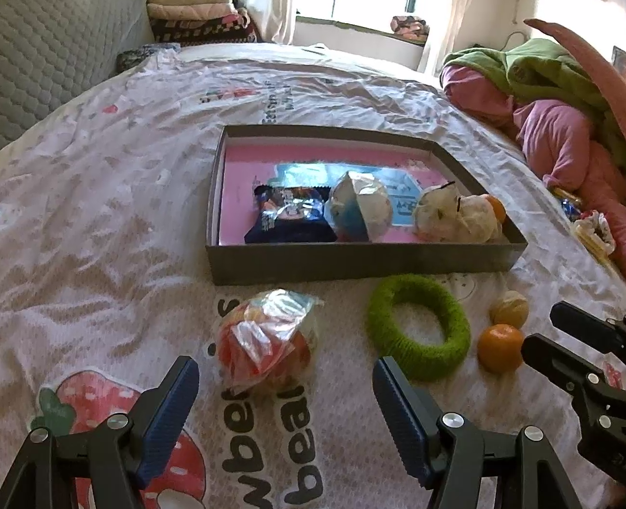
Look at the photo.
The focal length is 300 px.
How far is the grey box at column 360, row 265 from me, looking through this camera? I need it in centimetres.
21.9 cm

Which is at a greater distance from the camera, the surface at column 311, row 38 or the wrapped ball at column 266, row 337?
The surface at column 311, row 38

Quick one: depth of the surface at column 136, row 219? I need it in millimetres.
234 mm

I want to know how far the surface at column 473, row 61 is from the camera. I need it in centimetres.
77.9 cm

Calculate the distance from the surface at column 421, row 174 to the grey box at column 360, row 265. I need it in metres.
0.222 m

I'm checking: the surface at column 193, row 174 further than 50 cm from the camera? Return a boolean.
False

